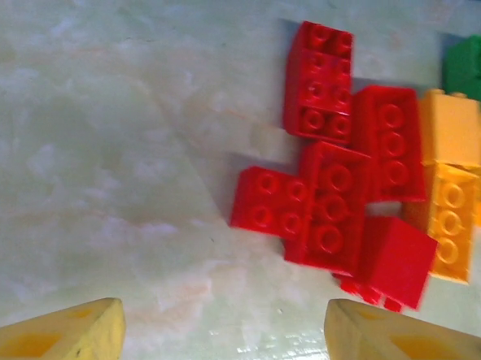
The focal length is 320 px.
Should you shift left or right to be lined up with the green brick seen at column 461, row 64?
right
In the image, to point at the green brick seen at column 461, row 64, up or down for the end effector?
up
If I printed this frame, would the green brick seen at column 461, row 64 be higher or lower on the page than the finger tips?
higher
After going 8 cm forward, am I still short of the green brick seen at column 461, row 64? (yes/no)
yes
